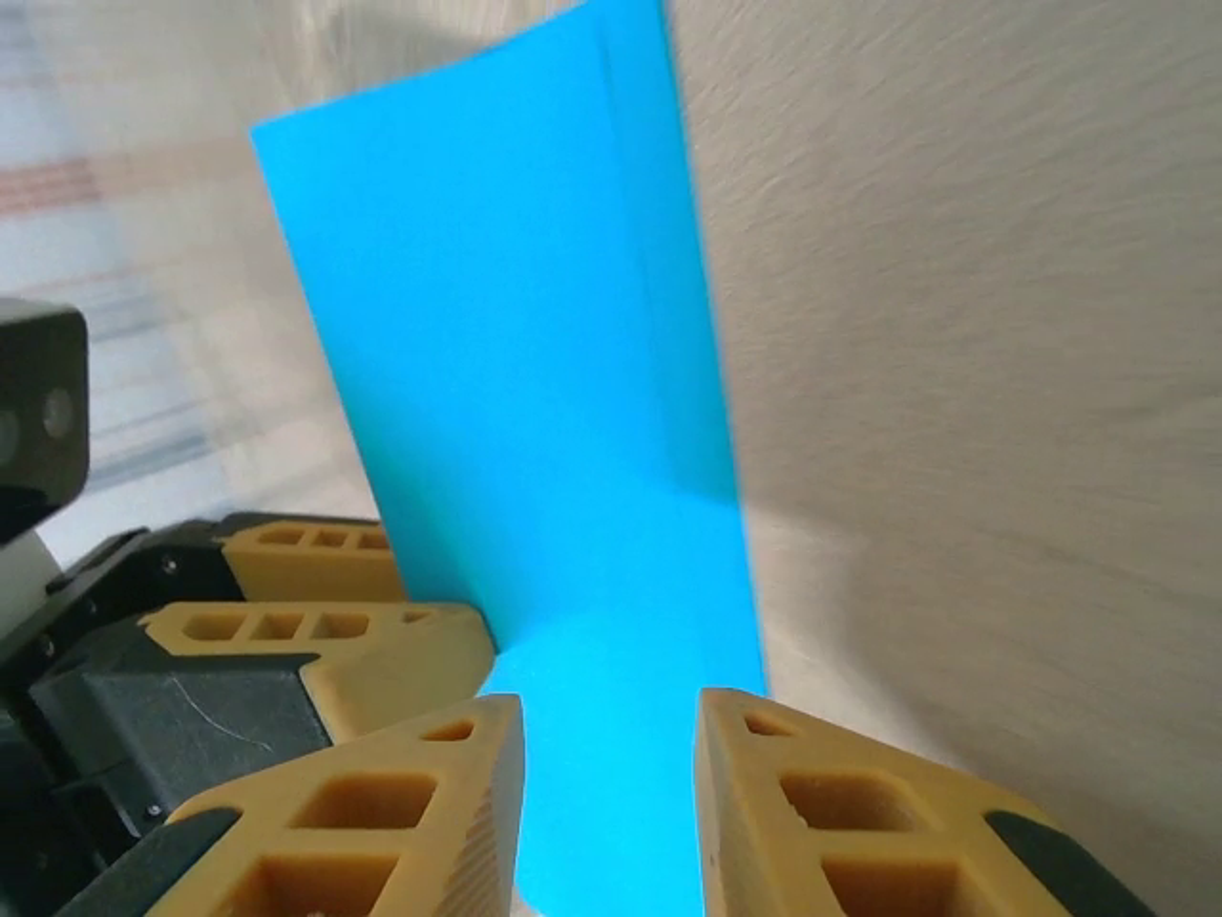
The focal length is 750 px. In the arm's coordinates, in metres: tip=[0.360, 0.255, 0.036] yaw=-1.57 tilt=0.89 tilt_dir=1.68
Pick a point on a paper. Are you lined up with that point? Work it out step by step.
Paper: at (535, 383)
Where the gripper would land if lowered straight down: (751, 632)
Gap right in the picture: about -0.043 m
Gap up in the picture: about 0.025 m
Picture right, in the arm's axes = (cos(yaw), sin(yaw)) = (cos(-1.57), sin(-1.57)) = (0.001, -1.000)
Picture up, in the arm's axes = (-sin(yaw), cos(yaw)) = (1.000, 0.001)
Move = gap right * picture right + gap up * picture up = -0.043 * (0.001, -1.000) + 0.025 * (1.000, 0.001) = (0.025, 0.043) m
New position = tip + move = (0.360, 0.255) + (0.025, 0.043) = (0.385, 0.298) m
Length of the move = sqrt(0.025^2 + 0.043^2) = 0.050 m
Lined up (within 0.02 m)? 0.050 >= 0.02, so no
